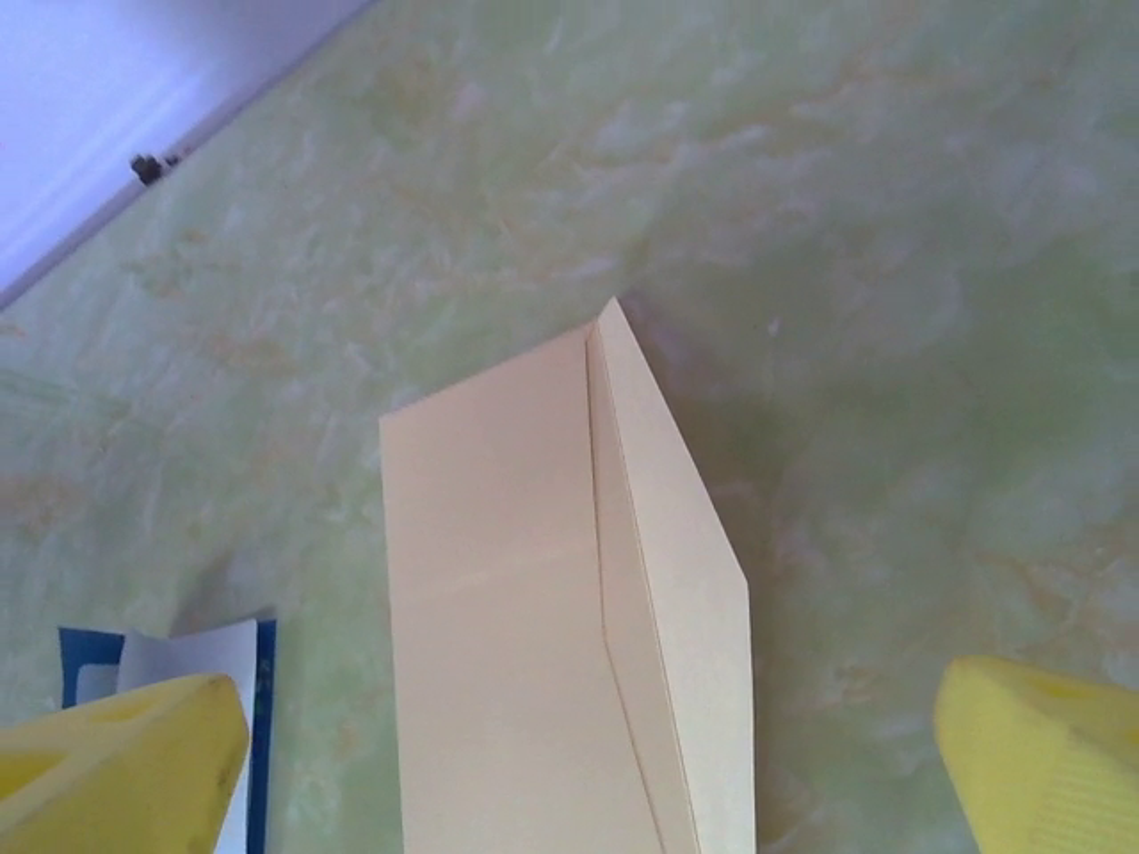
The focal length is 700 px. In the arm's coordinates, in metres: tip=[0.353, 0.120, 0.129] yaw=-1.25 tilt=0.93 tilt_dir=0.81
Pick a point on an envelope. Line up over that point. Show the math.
Envelope: pixel (572, 630)
Spot straight below the gripper: (816, 686)
Gap right in the picture: about -0.076 m
Gap up in the picture: about 0.018 m
Picture right, in the arm's axes = (cos(yaw), sin(yaw)) = (cos(-1.25), sin(-1.25)) = (0.315, -0.949)
Picture up, in the arm's axes = (-sin(yaw), cos(yaw)) = (0.949, 0.315)
Move = gap right * picture right + gap up * picture up = -0.076 * (0.315, -0.949) + 0.018 * (0.949, 0.315) = (-0.007, 0.078) m
Target = tip + move = (0.353, 0.120) + (-0.007, 0.078) = (0.346, 0.198) m
Length of the move = sqrt((-0.007)^2 + 0.078^2) = 0.078 m
Lined up already (within 0.02 m)? 0.078 >= 0.02, so no
